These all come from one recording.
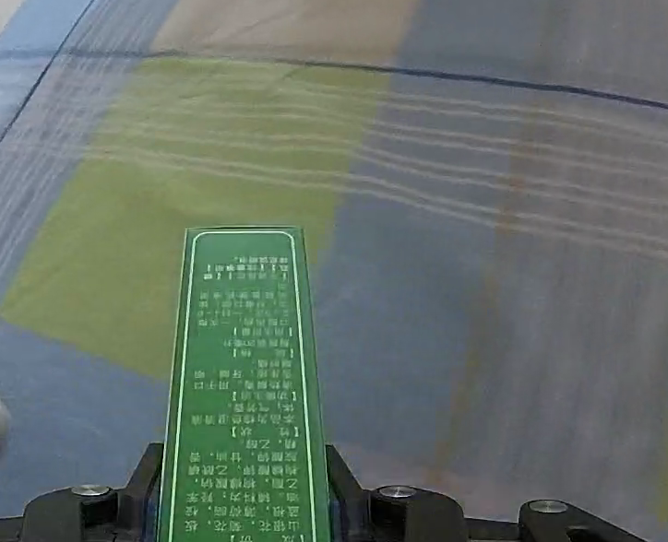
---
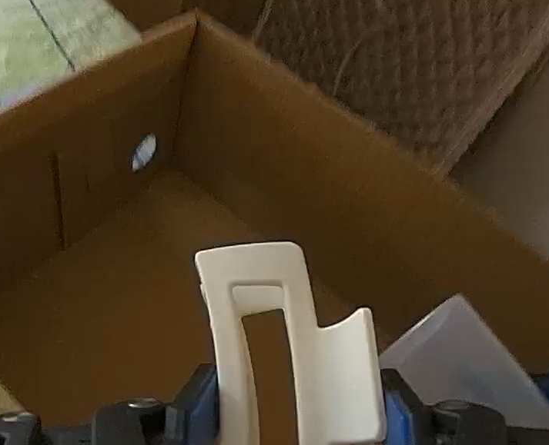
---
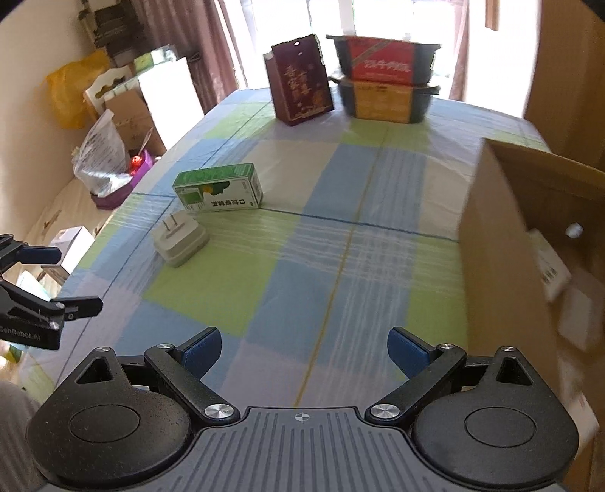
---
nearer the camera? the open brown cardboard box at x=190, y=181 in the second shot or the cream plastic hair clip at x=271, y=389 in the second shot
The cream plastic hair clip
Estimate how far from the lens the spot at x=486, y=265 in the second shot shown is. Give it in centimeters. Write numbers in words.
Twenty-nine centimetres
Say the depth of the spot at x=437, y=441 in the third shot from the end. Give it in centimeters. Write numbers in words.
Twenty-two centimetres
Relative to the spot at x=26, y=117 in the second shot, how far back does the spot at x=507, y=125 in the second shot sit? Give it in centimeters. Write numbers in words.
Fifty-three centimetres
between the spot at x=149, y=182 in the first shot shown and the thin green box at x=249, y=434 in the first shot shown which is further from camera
The spot at x=149, y=182 in the first shot shown
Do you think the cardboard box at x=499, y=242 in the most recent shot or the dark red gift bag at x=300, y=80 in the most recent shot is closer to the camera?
The cardboard box
